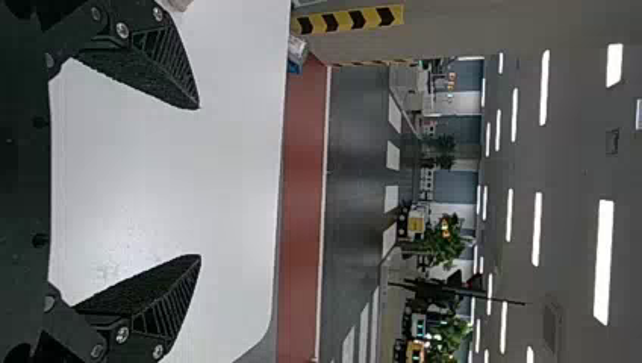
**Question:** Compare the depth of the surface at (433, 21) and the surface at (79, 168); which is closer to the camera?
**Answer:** The surface at (79, 168).

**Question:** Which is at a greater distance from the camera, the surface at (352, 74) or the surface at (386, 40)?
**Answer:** The surface at (352, 74).

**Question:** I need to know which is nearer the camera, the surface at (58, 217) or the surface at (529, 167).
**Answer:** The surface at (58, 217).

